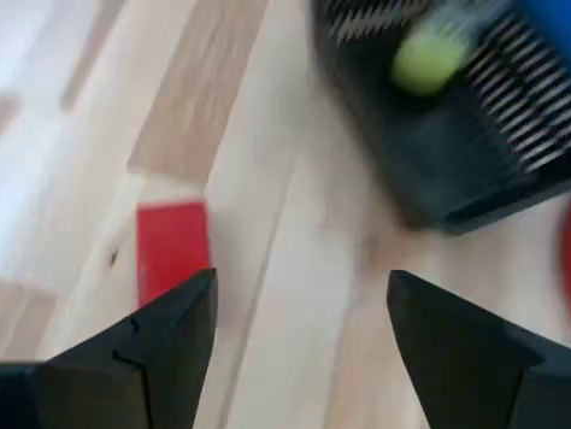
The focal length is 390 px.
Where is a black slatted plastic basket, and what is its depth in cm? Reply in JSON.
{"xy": [484, 150], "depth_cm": 23.4}
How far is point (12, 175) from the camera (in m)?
0.21
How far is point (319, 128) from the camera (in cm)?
23.5
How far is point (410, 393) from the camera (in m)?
0.19
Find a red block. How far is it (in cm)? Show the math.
Pixel: (174, 252)
Edge pixels: (138, 256), (209, 252)
Apparent span = sqrt((209 - 138)^2 + (256 - 252)^2) = 71 px
Real span ≈ 3.4 cm
Depth = focal length * real span / apparent span = 390 * 3.4 / 71 = 18.7 cm
